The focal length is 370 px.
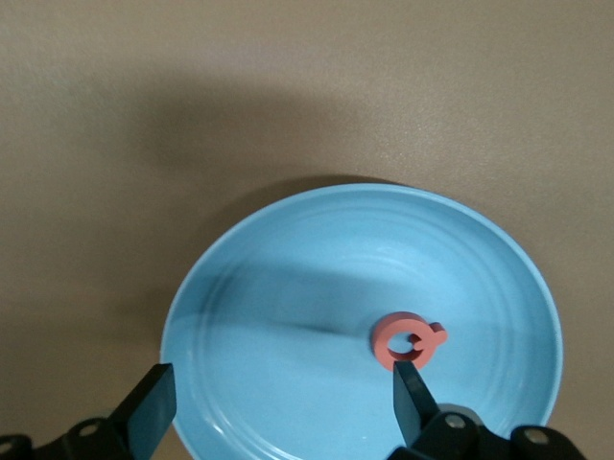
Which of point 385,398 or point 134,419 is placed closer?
point 134,419

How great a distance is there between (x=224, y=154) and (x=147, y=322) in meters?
0.102

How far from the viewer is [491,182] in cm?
18.3

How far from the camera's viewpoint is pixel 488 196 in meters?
0.185

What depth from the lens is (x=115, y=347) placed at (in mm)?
207

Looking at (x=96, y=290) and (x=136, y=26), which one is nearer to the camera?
(x=136, y=26)

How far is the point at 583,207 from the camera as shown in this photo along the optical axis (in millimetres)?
185

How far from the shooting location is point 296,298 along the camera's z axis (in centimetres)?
19.3

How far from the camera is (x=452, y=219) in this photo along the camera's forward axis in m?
0.169

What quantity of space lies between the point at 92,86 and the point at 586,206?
9.76 inches

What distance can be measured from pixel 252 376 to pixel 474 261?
5.20 inches

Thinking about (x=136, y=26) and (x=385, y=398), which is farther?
(x=385, y=398)

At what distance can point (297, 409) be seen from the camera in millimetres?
210

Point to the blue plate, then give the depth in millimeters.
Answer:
(289, 287), 191 millimeters

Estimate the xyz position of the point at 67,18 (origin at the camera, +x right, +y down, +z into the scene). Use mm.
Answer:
(-108, -96, 165)

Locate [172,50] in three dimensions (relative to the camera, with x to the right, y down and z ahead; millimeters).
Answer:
(-63, -83, 168)

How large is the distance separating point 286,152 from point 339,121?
0.096ft

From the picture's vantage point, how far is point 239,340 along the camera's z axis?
0.199 metres
